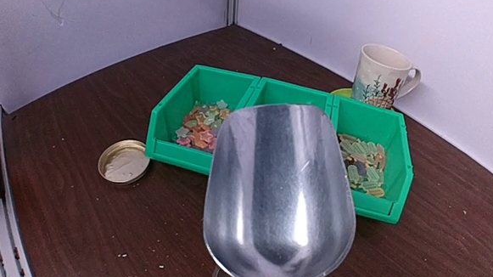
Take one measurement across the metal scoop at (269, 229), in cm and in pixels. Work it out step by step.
Real span ≈ 5.5 cm
Edges: (204, 229), (355, 229)
Apparent span = 355 - 204 = 151 px
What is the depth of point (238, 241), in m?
0.111
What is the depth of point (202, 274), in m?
0.303
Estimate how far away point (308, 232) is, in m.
0.117
